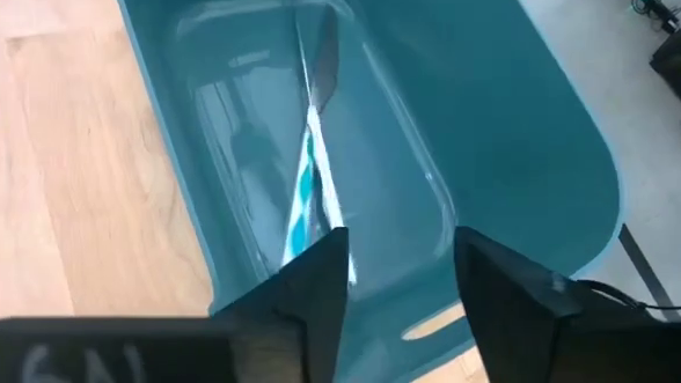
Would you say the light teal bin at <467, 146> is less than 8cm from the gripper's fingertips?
no
